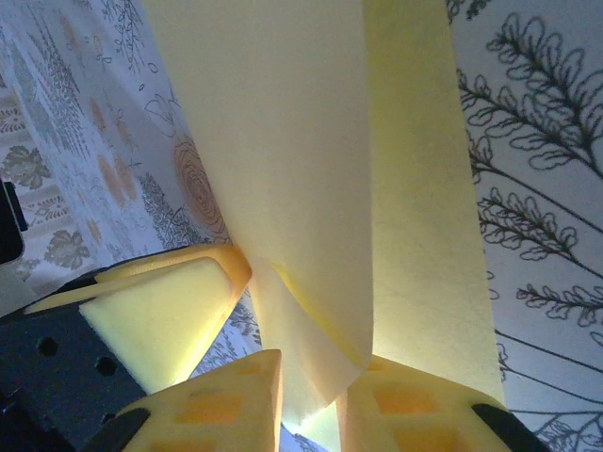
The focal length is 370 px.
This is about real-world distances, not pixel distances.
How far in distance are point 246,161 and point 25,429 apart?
0.347ft

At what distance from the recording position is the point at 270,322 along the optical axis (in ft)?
0.459

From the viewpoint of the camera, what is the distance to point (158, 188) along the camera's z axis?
187 mm

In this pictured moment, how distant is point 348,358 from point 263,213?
5.2 cm

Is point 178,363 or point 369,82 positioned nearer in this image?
point 369,82

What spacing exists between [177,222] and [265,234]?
85mm

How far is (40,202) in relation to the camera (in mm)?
569

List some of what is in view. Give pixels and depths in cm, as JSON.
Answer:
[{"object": "paper", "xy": [283, 169], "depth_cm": 9.9}]

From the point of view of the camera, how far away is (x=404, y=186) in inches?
2.86

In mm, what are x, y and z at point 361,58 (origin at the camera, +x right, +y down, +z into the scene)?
(11, -31, 68)

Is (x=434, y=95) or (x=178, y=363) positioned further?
(x=178, y=363)

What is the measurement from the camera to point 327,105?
0.078 meters

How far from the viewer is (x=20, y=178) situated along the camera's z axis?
1.821 feet

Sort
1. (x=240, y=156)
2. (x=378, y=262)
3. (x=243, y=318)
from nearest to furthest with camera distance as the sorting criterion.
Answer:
(x=378, y=262)
(x=240, y=156)
(x=243, y=318)

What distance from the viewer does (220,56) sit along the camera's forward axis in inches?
3.98

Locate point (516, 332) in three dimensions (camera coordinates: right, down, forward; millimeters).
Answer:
(39, 20, 67)

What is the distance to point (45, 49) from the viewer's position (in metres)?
0.247

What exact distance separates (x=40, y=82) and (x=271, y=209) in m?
0.314
